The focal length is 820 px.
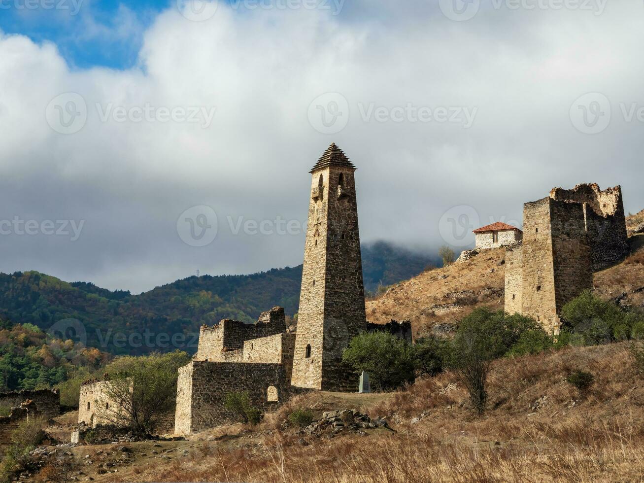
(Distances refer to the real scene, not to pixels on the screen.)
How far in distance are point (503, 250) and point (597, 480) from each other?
56.9 meters

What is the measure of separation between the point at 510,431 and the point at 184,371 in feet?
49.7

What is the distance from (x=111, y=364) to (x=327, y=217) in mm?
44181

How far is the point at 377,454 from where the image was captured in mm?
17469

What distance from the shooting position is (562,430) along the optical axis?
19.9 m

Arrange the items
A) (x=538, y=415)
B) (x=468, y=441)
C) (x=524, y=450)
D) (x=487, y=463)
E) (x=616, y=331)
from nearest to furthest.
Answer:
(x=487, y=463) → (x=524, y=450) → (x=468, y=441) → (x=538, y=415) → (x=616, y=331)

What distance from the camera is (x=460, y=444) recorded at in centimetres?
1964

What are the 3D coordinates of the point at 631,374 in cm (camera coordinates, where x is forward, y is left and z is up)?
(2516, -955, -411)

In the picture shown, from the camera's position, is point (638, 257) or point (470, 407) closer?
point (470, 407)

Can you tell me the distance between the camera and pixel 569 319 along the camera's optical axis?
35.2 metres

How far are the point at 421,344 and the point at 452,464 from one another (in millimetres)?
22469

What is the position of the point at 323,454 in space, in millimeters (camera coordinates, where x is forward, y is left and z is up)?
(21375, -52, -5565)

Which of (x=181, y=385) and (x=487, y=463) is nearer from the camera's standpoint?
(x=487, y=463)

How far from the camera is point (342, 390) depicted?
113 ft

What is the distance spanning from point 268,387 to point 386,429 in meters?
8.96

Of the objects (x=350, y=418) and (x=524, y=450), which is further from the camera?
(x=350, y=418)

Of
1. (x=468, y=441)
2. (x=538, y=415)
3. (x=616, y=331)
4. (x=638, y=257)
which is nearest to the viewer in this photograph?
(x=468, y=441)

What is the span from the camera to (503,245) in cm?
7156

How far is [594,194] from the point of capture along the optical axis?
2196 inches

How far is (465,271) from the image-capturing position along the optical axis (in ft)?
220

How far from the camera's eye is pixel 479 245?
74500 millimetres

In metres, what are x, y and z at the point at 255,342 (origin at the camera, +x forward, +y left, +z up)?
(37.91, 3.06, -4.70)

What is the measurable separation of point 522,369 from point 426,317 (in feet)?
97.6
